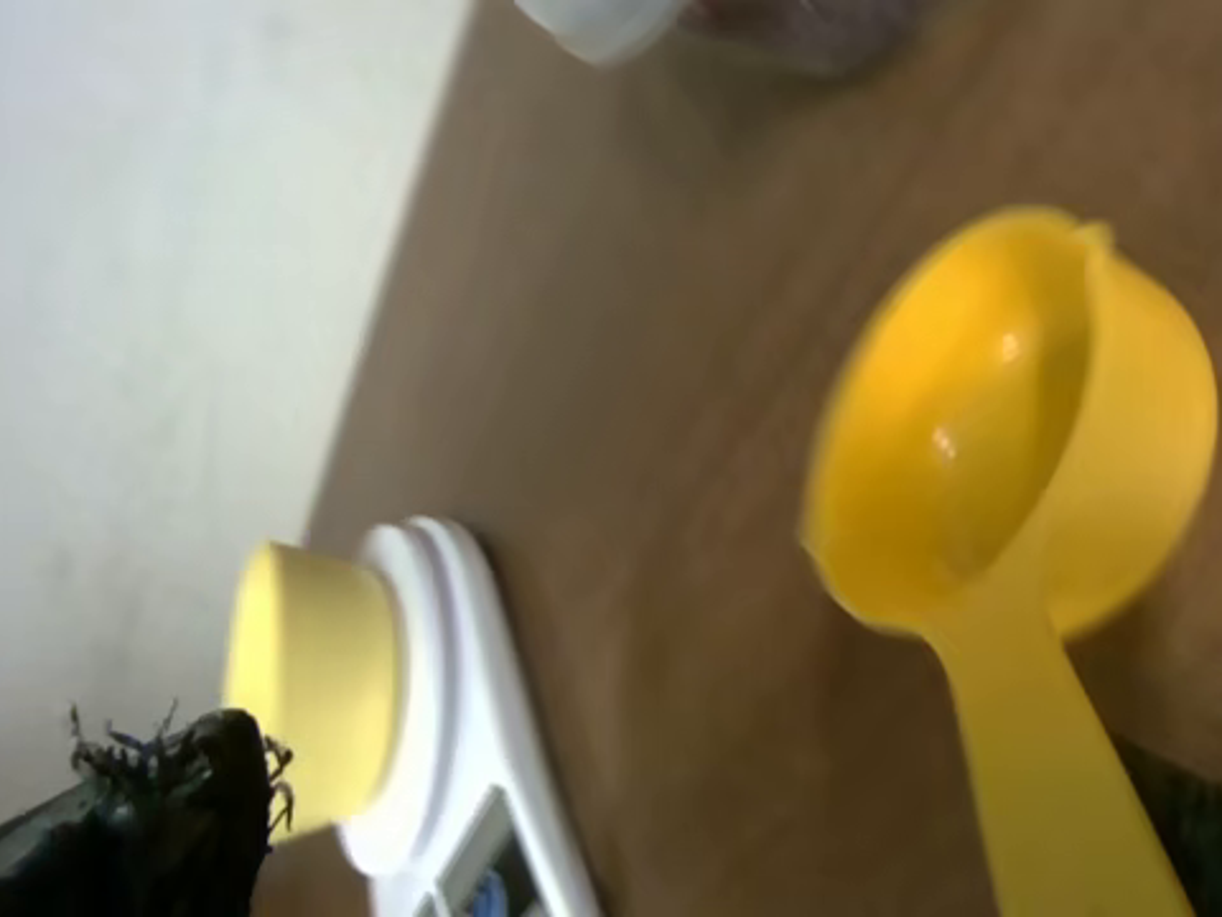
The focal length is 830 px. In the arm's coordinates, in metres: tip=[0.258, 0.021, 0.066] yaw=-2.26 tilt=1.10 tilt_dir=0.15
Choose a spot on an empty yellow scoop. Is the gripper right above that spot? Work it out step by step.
Empty yellow scoop: pixel (1011, 459)
Going straight down, the gripper lands at: (1059, 722)
Gap right in the picture ≈ -0.002 m
Gap up in the picture ≈ 0.045 m
Picture right, in the arm's axes = (cos(yaw), sin(yaw)) = (cos(-2.26), sin(-2.26)) = (-0.636, -0.772)
Picture up, in the arm's axes = (-sin(yaw), cos(yaw)) = (0.772, -0.636)
Move = gap right × picture right + gap up × picture up = -0.002 × (-0.636, -0.772) + 0.045 × (0.772, -0.636) = (0.036, -0.027) m
New position = tip + move = (0.258, 0.021) + (0.036, -0.027) = (0.294, -0.006) m
Length of the move = √(0.036² + (-0.027)²) = 0.045 m
Lined up (within 0.02 m)? 0.045 ≥ 0.02, so no
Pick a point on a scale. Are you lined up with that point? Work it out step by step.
Scale: pixel (462, 739)
Going straight down, the gripper lands at: (1059, 722)
Gap right in the picture ≈ -0.214 m
Gap up in the picture ≈ -0.022 m
Picture right, in the arm's axes = (cos(yaw), sin(yaw)) = (cos(-2.26), sin(-2.26)) = (-0.636, -0.772)
Picture up, in the arm's axes = (-sin(yaw), cos(yaw)) = (0.772, -0.636)
Move = gap right × picture right + gap up × picture up = -0.214 × (-0.636, -0.772) + (-0.022) × (0.772, -0.636) = (0.119, 0.179) m
New position = tip + move = (0.258, 0.021) + (0.119, 0.179) = (0.377, 0.200) m
Length of the move = √(0.119² + 0.179²) = 0.215 m
Lined up (within 0.02 m)? 0.215 ≥ 0.02, so no
